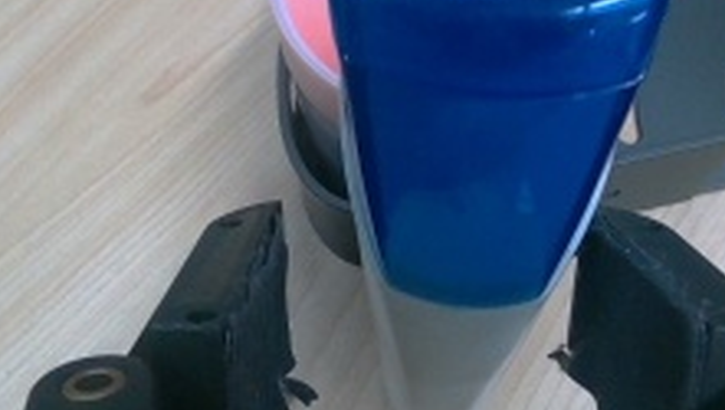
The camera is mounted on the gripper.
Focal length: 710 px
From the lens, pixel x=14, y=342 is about 22.6 cm away.
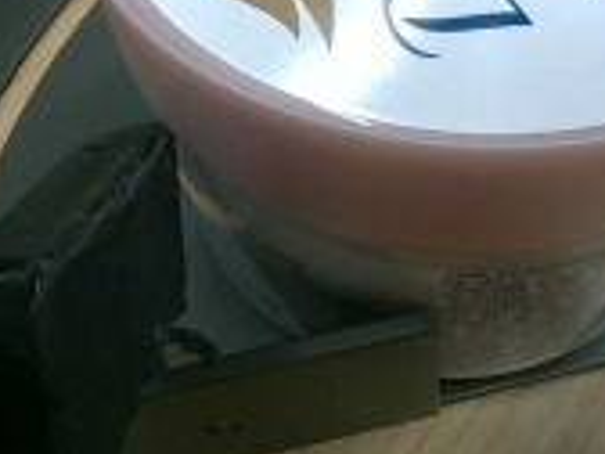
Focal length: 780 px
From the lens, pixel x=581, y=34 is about 6.8 cm away.
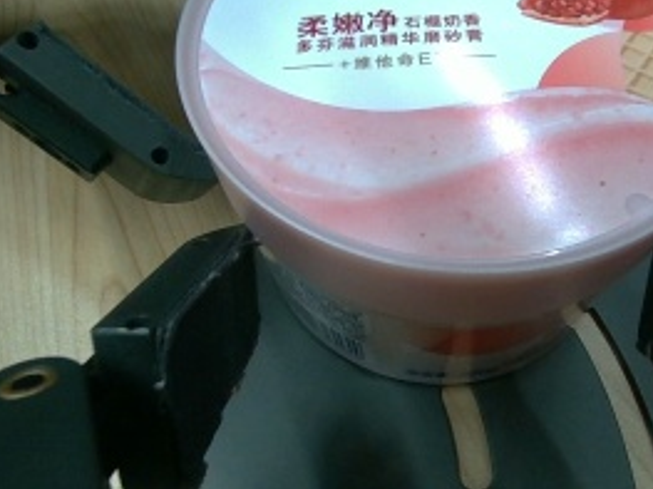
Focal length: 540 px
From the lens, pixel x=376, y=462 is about 12.2 cm away.
